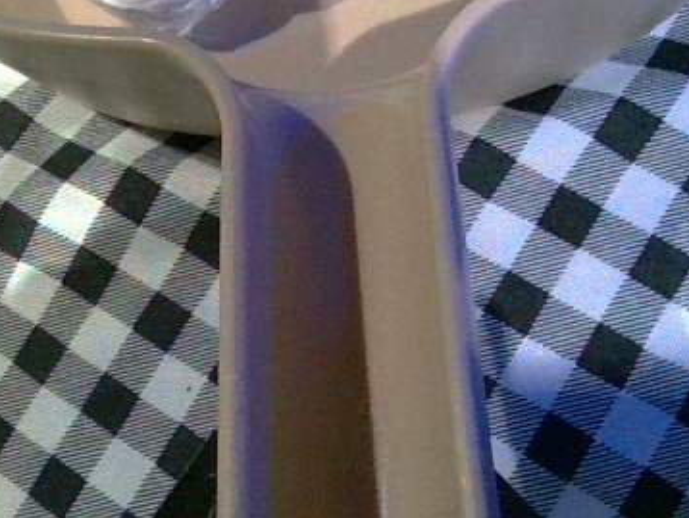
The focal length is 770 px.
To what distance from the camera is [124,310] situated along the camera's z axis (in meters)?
0.161

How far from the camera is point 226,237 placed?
0.089 meters

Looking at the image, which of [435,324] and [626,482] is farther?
[626,482]

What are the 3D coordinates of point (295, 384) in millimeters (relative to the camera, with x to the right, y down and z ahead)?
(-6, 15, 90)

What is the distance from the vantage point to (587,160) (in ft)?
0.533

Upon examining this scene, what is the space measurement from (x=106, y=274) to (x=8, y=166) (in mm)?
38

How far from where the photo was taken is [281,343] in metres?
0.092

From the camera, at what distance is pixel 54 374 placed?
0.160 m

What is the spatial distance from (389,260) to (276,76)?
82 millimetres

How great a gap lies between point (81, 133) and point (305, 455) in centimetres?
11.6

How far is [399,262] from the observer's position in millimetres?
93

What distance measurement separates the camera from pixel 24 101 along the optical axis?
0.587ft

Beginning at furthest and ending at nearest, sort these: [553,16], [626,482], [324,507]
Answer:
[626,482] → [553,16] → [324,507]

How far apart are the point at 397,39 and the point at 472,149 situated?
1.10 inches

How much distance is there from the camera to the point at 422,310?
0.287 feet

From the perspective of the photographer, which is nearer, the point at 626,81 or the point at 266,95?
the point at 266,95

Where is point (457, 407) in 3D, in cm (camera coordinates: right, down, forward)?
(1.1, 1.5, 7.9)

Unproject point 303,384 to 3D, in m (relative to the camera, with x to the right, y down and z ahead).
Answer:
(-0.005, 0.015, 0.090)

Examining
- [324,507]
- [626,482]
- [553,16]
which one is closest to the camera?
[324,507]

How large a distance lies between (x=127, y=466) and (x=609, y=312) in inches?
4.00

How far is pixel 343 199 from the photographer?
0.102 m

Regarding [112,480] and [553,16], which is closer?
[553,16]

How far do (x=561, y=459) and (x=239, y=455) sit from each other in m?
0.091
